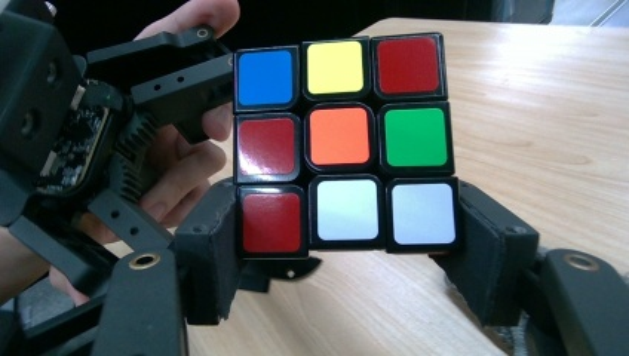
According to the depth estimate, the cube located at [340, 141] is 8.6 cm from the camera.
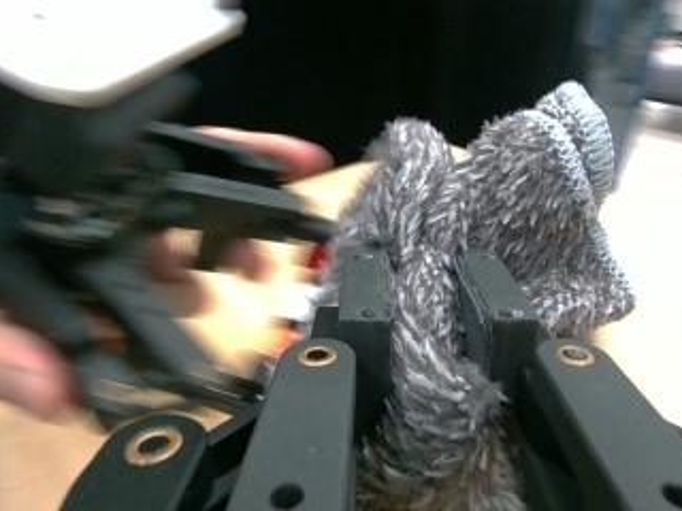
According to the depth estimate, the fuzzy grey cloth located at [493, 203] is 10.7 cm from the camera.
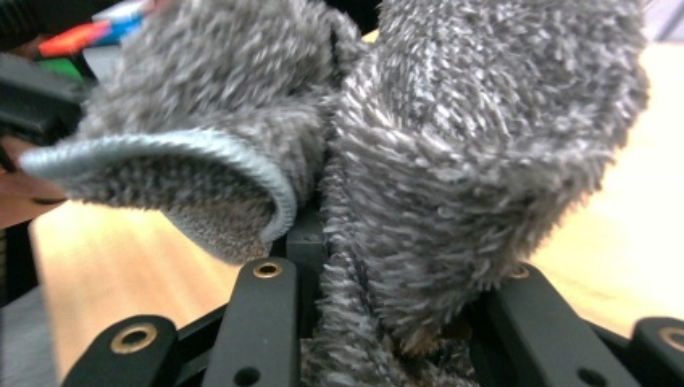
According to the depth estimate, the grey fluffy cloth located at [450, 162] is 5.4 cm from the camera.
